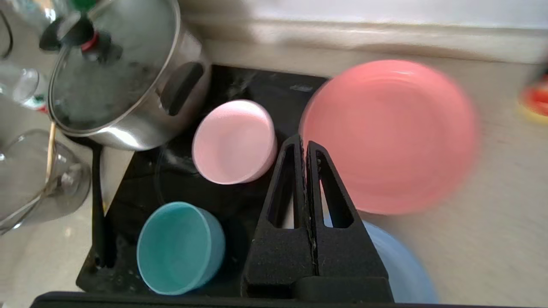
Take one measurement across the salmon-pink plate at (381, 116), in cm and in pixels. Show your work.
Physical span ≈ 20.7 cm
Edges: (345, 71), (447, 196)
Span in the image = sqrt((447 - 345)^2 + (196 - 71)^2) = 161 px
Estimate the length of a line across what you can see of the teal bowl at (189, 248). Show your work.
Physical span ≈ 12.1 cm
Edges: (137, 248), (224, 248)
Span in the image = 224 - 137 = 87 px
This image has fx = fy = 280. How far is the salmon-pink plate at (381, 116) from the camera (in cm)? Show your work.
Depth = focal length * physical span / span in the image = 280 * 20.7 / 161 = 36.0 cm
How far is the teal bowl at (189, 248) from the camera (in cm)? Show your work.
Depth = focal length * physical span / span in the image = 280 * 12.1 / 87 = 38.9 cm
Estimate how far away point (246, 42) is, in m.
0.503
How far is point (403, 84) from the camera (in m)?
0.381
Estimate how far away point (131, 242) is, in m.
0.444
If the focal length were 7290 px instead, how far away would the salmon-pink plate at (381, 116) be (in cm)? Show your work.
Depth = focal length * physical span / span in the image = 7290 * 20.7 / 161 = 937.3 cm
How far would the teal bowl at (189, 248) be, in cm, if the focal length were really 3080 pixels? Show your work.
Depth = focal length * physical span / span in the image = 3080 * 12.1 / 87 = 428.4 cm
